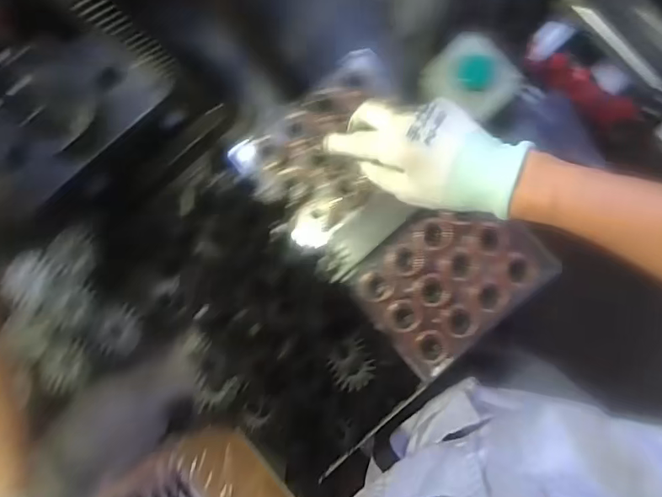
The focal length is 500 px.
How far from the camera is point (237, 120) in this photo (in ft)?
2.039

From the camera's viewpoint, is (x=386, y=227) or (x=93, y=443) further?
(x=93, y=443)

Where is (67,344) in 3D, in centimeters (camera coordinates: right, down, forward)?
(-27.3, 10.2, 57.2)

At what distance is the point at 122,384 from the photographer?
64.3cm

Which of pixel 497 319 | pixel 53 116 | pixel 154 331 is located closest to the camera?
pixel 53 116

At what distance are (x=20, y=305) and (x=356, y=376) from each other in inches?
14.46

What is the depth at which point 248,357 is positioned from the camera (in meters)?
0.564

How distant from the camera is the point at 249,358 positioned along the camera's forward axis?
1.851 ft

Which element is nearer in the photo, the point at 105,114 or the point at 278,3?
the point at 105,114

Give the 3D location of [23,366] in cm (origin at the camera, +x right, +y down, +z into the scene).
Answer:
(-31.9, 12.4, 57.5)

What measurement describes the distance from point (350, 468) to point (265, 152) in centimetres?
39.3

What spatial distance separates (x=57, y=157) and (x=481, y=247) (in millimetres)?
453

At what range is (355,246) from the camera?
23.45 inches

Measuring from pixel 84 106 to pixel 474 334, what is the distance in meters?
0.467

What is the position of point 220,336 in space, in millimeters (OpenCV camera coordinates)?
(-115, 94, 557)

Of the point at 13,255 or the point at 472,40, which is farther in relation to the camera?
the point at 13,255

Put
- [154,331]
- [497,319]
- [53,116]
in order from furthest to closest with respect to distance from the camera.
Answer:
[154,331] → [497,319] → [53,116]

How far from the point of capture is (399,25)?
487mm

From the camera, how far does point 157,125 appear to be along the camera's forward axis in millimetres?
609

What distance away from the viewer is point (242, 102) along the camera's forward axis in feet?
2.029

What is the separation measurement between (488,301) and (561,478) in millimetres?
270

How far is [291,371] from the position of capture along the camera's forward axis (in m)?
0.577

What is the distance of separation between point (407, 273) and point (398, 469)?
226 mm
